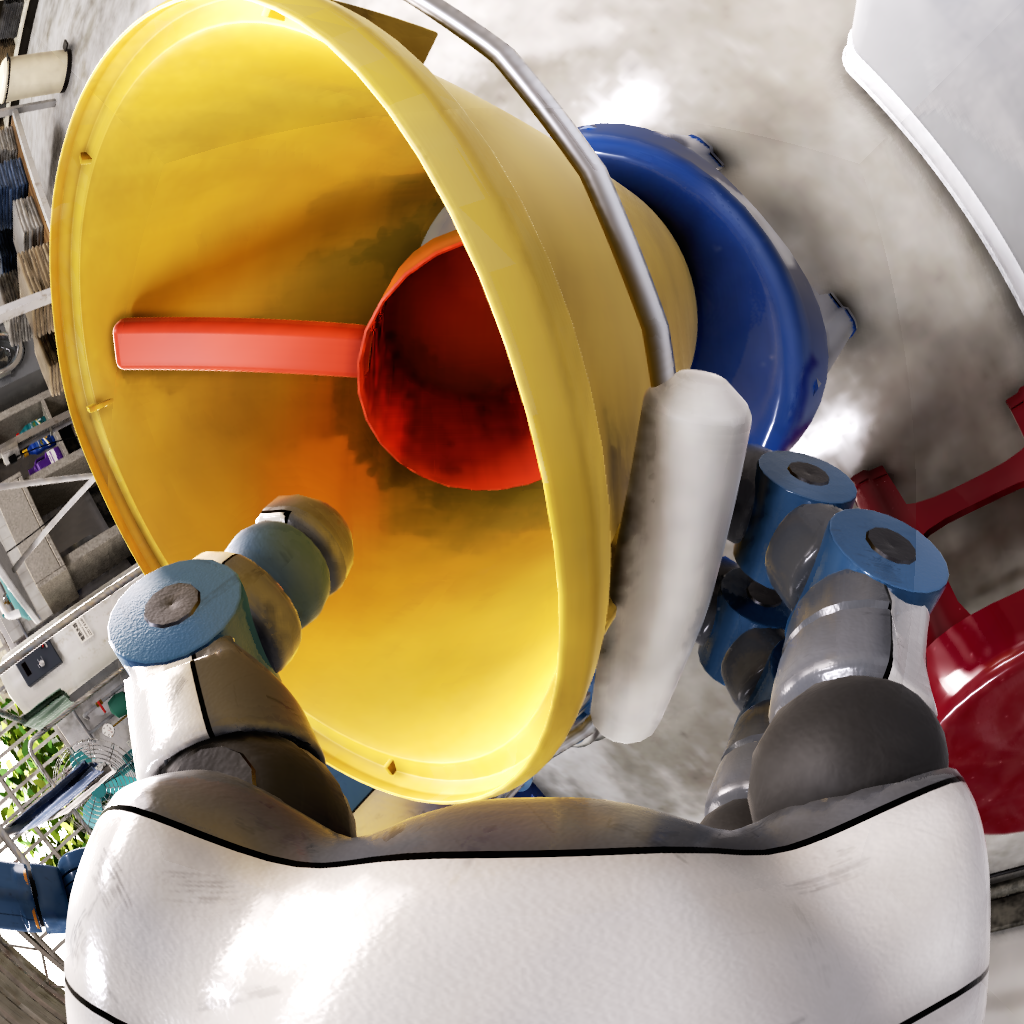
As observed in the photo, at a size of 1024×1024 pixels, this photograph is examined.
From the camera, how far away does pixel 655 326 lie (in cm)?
7.2

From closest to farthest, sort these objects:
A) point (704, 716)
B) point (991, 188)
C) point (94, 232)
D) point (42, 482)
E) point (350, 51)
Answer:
1. point (350, 51)
2. point (94, 232)
3. point (991, 188)
4. point (704, 716)
5. point (42, 482)

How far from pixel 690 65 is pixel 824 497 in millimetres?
728

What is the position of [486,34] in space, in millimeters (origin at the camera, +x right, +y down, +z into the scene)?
(-4, -77, 58)

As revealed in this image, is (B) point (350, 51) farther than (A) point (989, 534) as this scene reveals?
No

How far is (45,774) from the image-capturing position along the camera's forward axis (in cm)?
120.0

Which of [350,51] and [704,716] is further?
[704,716]

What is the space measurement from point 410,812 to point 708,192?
570 millimetres

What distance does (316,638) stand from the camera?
251 millimetres

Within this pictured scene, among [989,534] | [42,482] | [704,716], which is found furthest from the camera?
[42,482]

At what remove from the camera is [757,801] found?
0.047 meters

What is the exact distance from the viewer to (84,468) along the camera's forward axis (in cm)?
270.6

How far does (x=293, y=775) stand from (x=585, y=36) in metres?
0.852

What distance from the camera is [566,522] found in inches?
2.67

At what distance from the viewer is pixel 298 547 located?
94mm

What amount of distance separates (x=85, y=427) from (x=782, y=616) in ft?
1.045

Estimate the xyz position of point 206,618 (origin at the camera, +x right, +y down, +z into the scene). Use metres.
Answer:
(-0.048, 0.017, 0.070)

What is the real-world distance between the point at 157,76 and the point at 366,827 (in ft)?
1.827

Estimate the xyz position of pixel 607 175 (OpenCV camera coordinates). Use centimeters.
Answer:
(1.4, -5.0, 6.5)

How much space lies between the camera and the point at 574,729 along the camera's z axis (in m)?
0.133

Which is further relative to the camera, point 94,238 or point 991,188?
point 991,188

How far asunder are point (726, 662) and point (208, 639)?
99mm

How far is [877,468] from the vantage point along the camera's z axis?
0.601 meters
